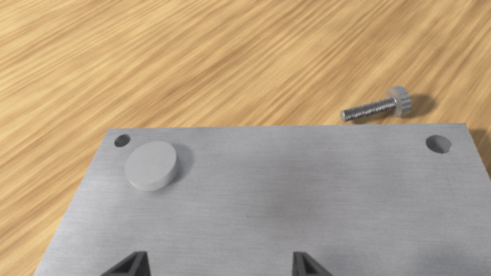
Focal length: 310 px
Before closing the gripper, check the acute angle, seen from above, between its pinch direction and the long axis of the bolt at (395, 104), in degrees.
13°
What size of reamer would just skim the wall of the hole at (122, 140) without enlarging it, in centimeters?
1.1 cm
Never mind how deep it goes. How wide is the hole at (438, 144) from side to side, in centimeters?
1.3 cm
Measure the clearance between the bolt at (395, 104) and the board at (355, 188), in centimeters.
0.7 cm
